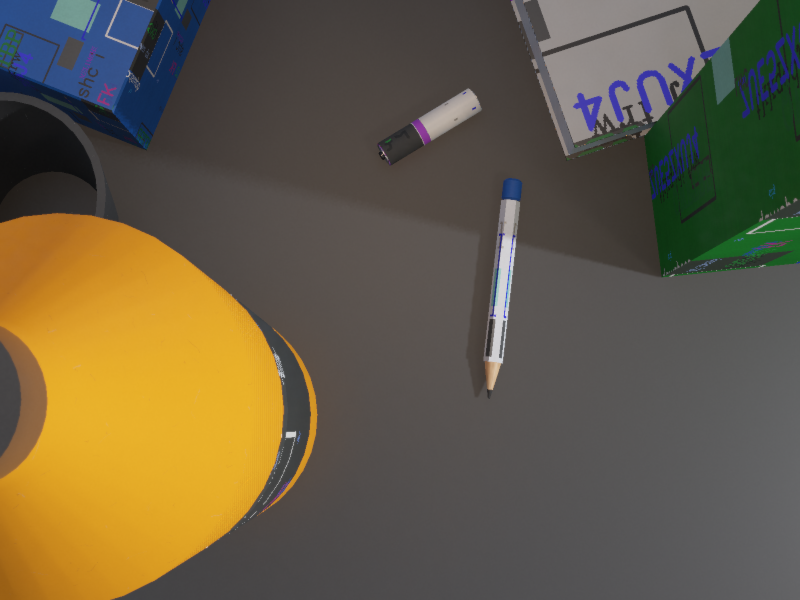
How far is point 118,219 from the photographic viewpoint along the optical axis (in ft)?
1.727

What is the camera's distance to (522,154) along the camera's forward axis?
53.1 centimetres

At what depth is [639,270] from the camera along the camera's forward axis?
0.526 metres

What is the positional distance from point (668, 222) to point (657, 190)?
1.9cm

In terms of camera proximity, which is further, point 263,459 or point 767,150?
point 767,150

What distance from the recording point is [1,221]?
1.717 ft

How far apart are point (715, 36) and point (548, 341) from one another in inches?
5.40

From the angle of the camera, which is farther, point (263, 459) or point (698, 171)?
point (698, 171)

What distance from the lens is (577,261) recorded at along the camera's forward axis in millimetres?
526

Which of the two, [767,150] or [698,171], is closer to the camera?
[767,150]

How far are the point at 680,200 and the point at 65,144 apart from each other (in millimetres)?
230

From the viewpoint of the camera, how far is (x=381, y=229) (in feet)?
1.730

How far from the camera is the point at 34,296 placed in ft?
0.816

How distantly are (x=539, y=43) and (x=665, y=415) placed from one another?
6.16 inches

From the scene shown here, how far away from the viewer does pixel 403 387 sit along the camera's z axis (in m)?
0.521

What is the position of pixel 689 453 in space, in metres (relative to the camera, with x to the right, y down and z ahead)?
(0.116, 0.062, 0.519)

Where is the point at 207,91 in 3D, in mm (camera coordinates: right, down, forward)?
(-79, -86, 533)

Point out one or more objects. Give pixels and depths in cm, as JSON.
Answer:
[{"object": "battery", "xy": [429, 127], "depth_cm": 52.1}]
